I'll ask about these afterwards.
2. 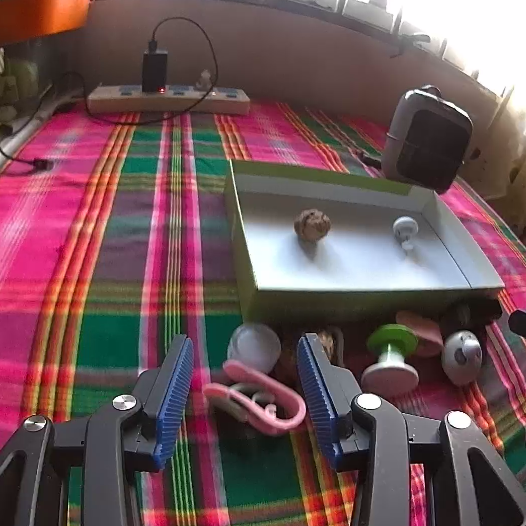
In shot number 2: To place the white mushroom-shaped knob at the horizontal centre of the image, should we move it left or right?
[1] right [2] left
[2]

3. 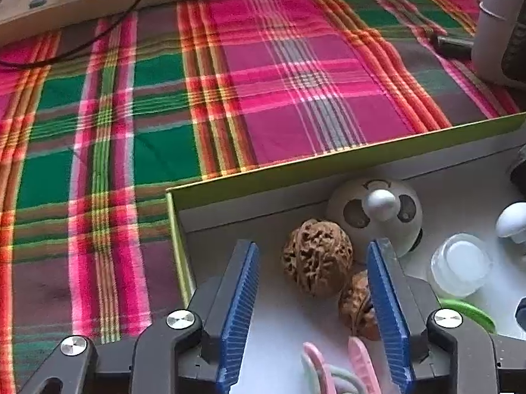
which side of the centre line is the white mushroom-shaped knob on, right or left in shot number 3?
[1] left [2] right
[2]

